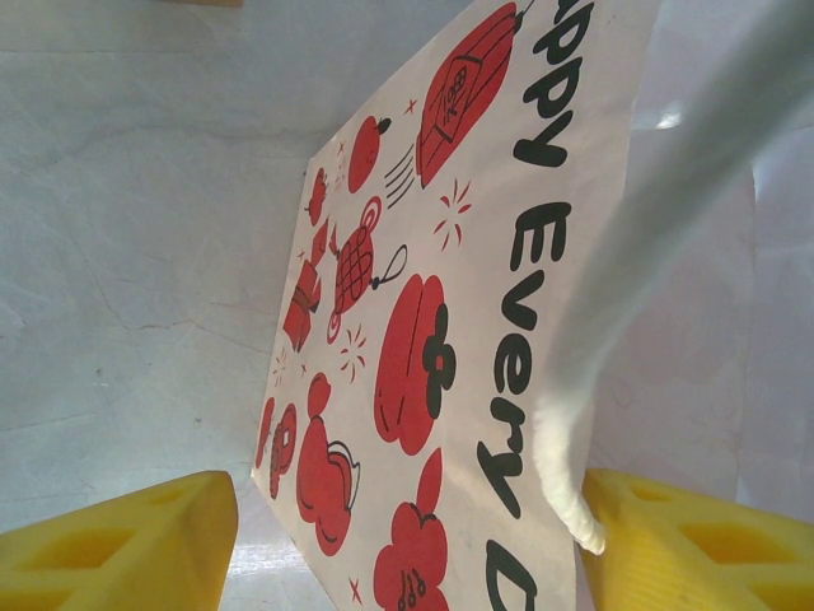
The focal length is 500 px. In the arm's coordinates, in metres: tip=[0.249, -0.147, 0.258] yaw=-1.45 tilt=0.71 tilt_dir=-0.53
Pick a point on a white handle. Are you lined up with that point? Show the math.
White handle: pixel (572, 433)
Spot straight below the gripper: (221, 396)
Gap right in the picture: about 0.023 m
Gap up in the picture: about 0.012 m (as if seen from straight overhead; perspective puts the point's pixel below the landing spot)
Picture right, in the arm's axes = (cos(yaw), sin(yaw)) = (cos(-1.45), sin(-1.45)) = (0.121, -0.993)
Picture up, in the arm's axes = (-sin(yaw), cos(yaw)) = (0.993, 0.121)
Move = gap right * picture right + gap up * picture up = 0.023 * (0.121, -0.993) + 0.012 * (0.993, 0.121) = (0.015, -0.021) m
Target = tip + move = (0.249, -0.147) + (0.015, -0.021) = (0.264, -0.168) m
Distance to move = sqrt(0.015^2 + (-0.021)^2) = 0.026 m
Lined up (within 0.02 m)? 0.026 >= 0.02, so no
